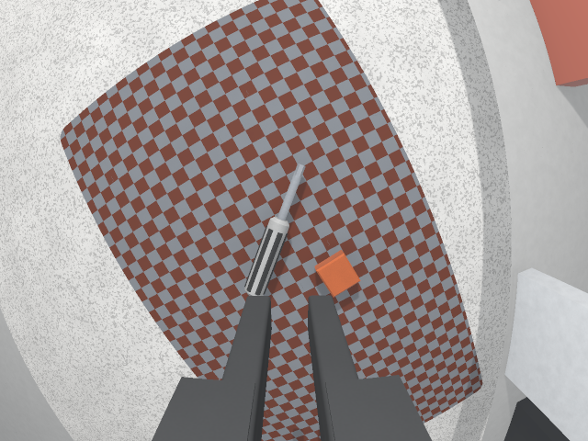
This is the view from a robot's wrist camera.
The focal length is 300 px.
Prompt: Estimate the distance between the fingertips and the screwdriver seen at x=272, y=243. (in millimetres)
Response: Approximately 120 millimetres.

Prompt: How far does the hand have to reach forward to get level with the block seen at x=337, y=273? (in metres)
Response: Approximately 0.123 metres.

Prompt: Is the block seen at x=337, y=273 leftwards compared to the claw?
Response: No.

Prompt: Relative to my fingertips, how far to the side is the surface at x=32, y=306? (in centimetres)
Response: 33.5 centimetres to the left.

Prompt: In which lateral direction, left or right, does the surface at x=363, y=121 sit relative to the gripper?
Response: Right.

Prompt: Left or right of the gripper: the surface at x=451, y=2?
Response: Right.

